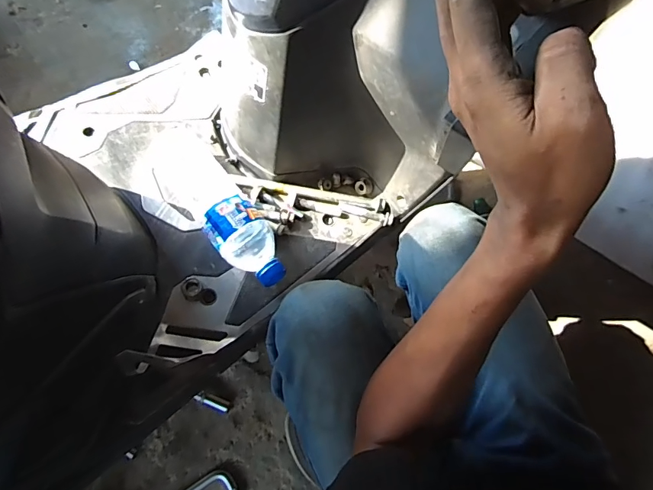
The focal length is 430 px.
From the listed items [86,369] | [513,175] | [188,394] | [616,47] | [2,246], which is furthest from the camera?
[616,47]

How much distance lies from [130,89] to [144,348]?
373mm

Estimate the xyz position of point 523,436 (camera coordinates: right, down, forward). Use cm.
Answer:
(22.1, 21.4, 47.8)

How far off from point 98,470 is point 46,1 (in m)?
1.229

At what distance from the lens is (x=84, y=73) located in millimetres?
1055

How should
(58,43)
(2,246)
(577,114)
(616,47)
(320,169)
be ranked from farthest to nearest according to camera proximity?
(616,47), (58,43), (320,169), (2,246), (577,114)

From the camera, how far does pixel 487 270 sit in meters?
0.270

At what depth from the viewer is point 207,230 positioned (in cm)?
49.4

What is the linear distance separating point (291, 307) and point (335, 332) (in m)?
0.057

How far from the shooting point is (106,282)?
419 mm

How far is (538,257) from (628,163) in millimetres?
914

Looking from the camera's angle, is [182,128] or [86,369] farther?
[182,128]

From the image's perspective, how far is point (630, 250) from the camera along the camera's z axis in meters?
0.892

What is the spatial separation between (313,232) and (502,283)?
325 millimetres

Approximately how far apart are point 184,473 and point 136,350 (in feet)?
1.425

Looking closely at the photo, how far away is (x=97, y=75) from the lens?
1.060 metres

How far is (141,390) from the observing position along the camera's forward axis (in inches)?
17.57

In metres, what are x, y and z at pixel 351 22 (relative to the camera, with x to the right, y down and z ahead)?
(0.021, -0.191, 0.365)

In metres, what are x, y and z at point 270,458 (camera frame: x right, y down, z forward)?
(-0.100, 0.381, 0.761)

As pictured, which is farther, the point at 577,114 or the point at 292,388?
the point at 292,388

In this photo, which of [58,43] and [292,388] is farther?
[58,43]

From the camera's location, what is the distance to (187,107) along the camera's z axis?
1.992 ft

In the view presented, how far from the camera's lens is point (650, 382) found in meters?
0.784
